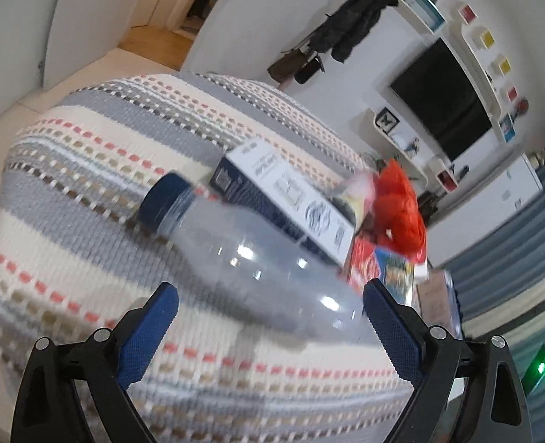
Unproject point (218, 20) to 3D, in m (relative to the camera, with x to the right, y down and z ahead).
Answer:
(-0.376, -1.384, 1.219)

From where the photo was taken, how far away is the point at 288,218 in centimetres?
18.8

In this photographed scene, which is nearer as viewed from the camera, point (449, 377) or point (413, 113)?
point (449, 377)

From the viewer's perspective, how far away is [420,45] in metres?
1.192

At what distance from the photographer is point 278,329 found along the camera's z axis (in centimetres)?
17.4

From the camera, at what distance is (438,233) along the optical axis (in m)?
2.307

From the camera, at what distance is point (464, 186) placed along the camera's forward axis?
2176 millimetres

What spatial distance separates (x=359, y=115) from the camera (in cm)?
174.2

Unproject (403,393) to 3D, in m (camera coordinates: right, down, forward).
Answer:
(0.161, 0.213, 0.210)

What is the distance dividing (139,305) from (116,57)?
220.8 cm

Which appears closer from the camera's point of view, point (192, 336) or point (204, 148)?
point (192, 336)

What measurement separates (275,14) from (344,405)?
1.853 metres

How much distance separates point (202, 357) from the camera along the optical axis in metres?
0.133

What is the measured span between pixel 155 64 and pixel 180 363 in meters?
2.245

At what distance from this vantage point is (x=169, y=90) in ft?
0.784

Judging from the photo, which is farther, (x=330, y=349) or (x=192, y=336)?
(x=330, y=349)

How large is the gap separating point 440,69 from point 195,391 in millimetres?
2164
